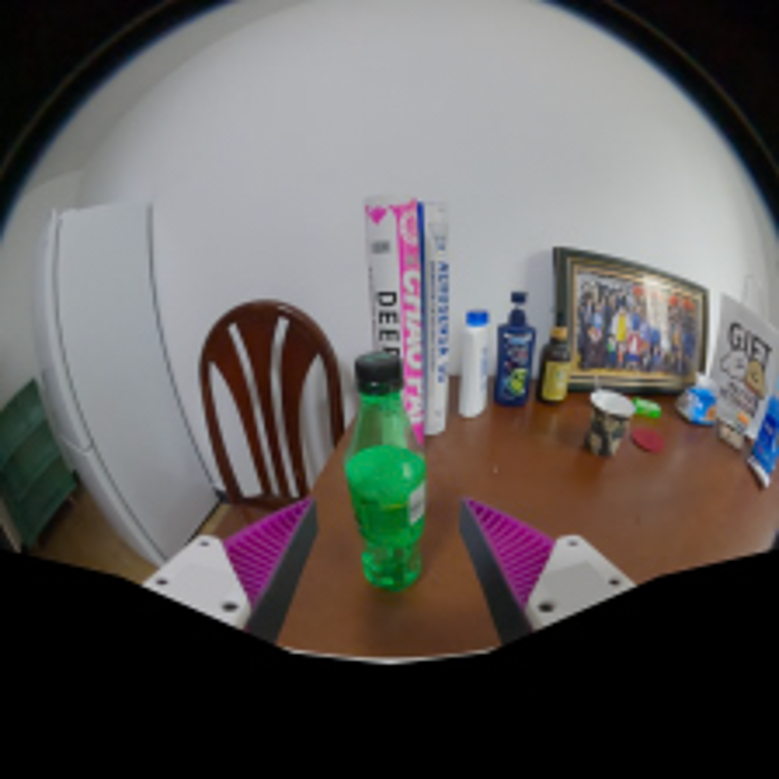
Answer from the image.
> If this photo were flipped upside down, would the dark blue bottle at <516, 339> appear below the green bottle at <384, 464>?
yes
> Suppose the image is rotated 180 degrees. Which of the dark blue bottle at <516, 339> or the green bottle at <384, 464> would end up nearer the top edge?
the green bottle
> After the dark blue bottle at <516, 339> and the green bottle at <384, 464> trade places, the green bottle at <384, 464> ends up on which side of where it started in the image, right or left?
right
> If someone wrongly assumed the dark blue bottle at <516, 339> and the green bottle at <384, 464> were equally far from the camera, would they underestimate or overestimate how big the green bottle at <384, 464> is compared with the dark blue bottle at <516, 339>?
overestimate
